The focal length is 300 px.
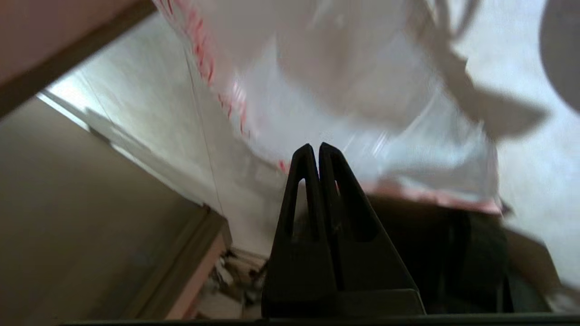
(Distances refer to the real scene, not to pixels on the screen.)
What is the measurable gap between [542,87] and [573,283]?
1.289 feet

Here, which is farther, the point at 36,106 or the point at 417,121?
the point at 36,106

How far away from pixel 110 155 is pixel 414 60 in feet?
3.029

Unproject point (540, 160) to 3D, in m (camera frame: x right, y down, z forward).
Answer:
(0.291, -0.010, 0.334)

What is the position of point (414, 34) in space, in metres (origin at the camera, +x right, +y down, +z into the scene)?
(0.116, -0.122, 0.266)

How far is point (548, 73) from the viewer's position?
0.861 feet

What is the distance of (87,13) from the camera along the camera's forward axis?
295mm

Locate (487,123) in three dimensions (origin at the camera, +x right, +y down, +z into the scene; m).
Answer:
(0.214, -0.047, 0.312)

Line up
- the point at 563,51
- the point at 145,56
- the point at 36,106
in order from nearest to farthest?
the point at 563,51, the point at 145,56, the point at 36,106

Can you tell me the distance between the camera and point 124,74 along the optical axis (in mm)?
584

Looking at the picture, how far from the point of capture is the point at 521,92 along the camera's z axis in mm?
286

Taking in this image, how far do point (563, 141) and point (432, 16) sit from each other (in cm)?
19.7

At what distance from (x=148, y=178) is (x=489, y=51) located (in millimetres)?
930

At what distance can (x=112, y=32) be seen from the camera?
0.332 m

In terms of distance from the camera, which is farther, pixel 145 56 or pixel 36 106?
pixel 36 106

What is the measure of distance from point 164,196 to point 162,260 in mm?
199

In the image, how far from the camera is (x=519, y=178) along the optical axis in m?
0.367

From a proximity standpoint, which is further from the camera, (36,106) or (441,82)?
(36,106)

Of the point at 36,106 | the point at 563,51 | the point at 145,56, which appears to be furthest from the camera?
the point at 36,106

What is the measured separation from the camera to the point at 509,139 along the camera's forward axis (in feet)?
1.082

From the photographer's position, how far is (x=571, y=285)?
18.76 inches

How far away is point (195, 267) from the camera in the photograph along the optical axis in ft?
2.907

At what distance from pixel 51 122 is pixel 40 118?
0.091ft
